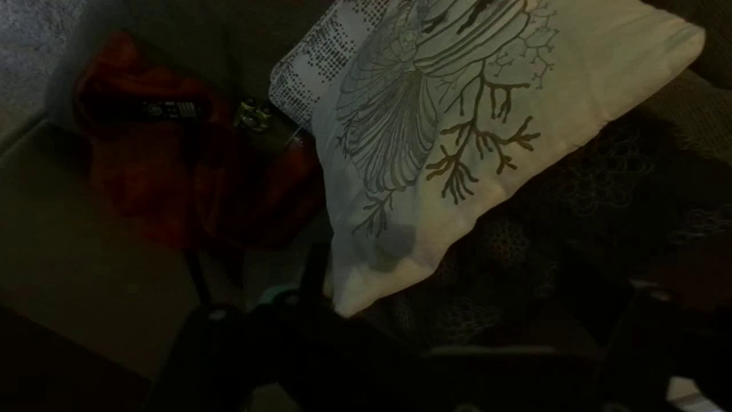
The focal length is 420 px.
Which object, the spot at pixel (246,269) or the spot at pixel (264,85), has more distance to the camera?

The spot at pixel (246,269)

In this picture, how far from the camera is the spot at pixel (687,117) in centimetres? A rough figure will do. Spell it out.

Thirty-nine centimetres

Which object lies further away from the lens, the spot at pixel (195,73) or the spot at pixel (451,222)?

The spot at pixel (195,73)

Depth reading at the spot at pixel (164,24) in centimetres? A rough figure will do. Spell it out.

Eighty-two centimetres

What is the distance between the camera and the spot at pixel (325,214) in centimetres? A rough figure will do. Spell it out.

Ninety-three centimetres

